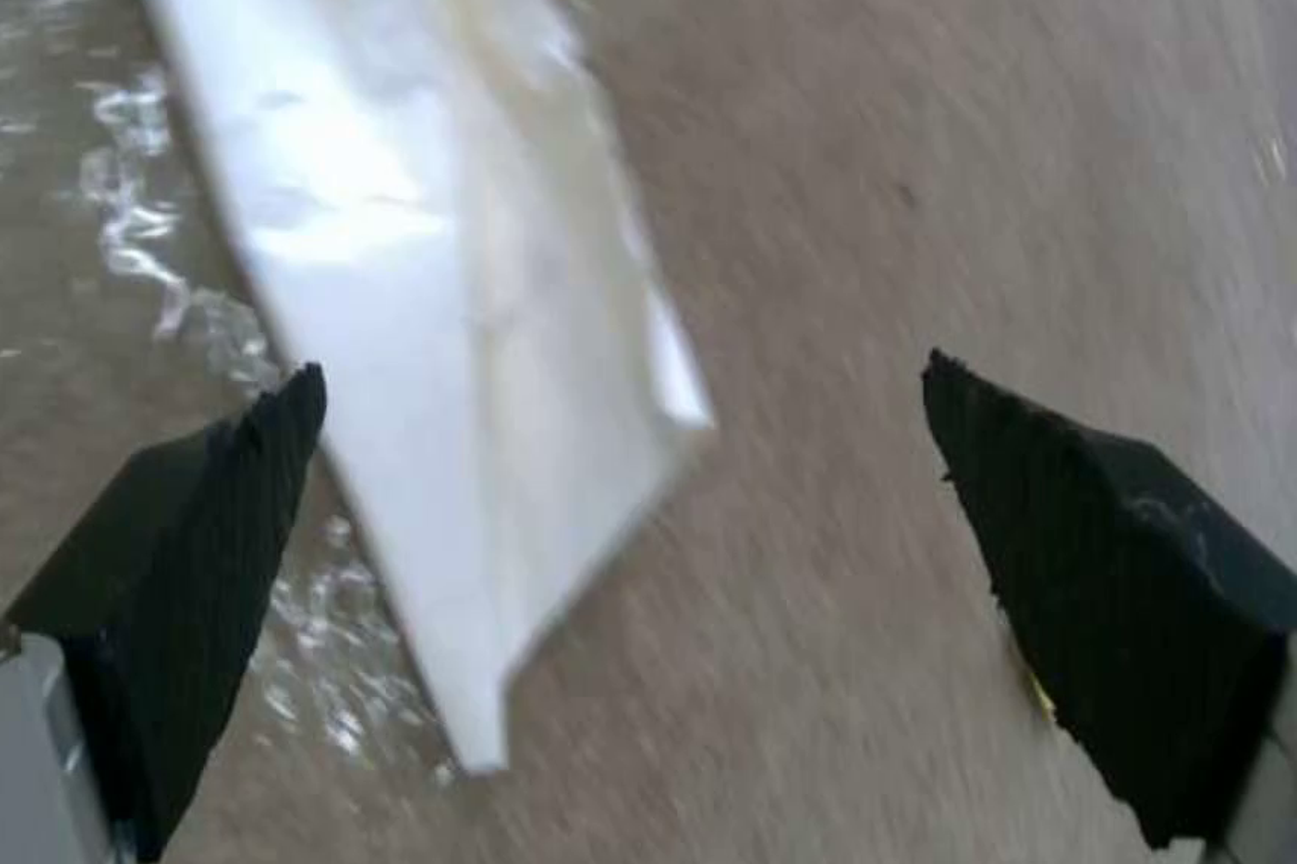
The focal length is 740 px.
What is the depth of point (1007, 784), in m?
0.34
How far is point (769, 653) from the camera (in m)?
0.28
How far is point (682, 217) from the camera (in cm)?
25.8
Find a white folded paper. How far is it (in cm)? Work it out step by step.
Location: (447, 304)
Opposite edges: (265, 318), (633, 187)
Size in pixels = √((633 − 265)² + (318 − 187)²) = 391 px
Physical size ≈ 11.9 cm
Depth = focal length × physical size ÷ size in pixels = 740 × 11.9 ÷ 391 = 22.5 cm
